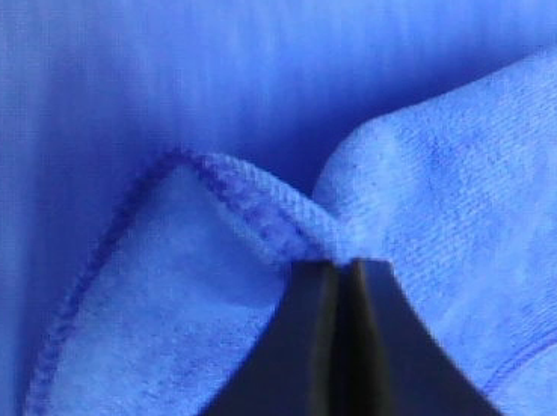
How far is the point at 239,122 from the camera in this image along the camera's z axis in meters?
0.241

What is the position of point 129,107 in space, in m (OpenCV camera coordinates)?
(-0.045, -0.030, 0.228)

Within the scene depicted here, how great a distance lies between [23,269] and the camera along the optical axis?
0.216 metres

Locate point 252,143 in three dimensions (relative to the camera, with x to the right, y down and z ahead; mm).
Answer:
(-8, -21, 243)

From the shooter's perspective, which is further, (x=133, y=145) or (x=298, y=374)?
(x=133, y=145)

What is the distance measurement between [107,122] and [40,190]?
0.088 feet

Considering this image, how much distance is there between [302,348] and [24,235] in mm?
144

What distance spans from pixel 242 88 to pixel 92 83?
1.84 inches

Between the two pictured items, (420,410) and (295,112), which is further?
(295,112)

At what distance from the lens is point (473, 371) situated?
0.231 m

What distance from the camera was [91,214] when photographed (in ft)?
0.730

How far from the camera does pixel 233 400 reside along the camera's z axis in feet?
0.268

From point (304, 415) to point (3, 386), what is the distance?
0.514ft

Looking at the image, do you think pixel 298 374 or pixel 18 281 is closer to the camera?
pixel 298 374

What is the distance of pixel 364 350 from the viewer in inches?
3.66

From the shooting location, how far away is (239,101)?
24.1 centimetres

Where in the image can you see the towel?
(281, 18)

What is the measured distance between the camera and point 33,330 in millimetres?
216
